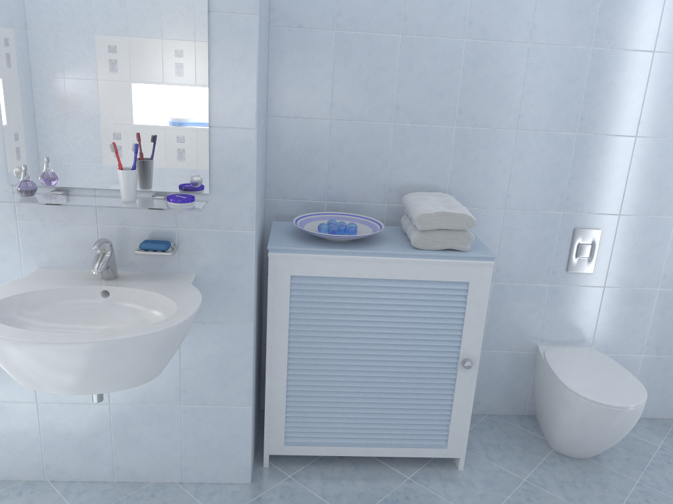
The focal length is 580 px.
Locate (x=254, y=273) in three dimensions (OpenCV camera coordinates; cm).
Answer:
(-28, 7, 197)

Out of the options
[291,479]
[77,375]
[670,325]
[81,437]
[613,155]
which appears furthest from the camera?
[670,325]

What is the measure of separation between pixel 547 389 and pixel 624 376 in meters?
0.31

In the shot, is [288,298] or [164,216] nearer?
[164,216]

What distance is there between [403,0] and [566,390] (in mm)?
1641

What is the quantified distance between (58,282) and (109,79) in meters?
0.65

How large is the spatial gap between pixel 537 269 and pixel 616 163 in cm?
55

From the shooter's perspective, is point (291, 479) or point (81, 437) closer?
point (81, 437)

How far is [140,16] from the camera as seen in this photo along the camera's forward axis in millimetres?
1703

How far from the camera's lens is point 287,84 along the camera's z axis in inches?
89.4

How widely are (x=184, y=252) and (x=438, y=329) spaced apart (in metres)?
0.96

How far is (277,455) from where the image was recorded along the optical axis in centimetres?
240

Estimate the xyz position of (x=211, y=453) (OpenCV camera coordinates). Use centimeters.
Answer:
(-47, 75, 217)

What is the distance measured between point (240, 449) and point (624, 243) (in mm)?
1833

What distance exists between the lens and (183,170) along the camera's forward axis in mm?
1845

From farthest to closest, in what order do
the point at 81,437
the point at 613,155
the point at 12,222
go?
1. the point at 613,155
2. the point at 81,437
3. the point at 12,222

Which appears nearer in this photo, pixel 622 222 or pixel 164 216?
pixel 164 216

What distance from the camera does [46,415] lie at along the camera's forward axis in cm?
209

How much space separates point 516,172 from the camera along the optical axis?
7.96 feet

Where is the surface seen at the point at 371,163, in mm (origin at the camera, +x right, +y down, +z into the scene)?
(141, -361, 2383)

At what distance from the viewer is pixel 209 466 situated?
7.19 feet

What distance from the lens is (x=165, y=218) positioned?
1.89 m

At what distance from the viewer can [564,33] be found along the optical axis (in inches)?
89.3
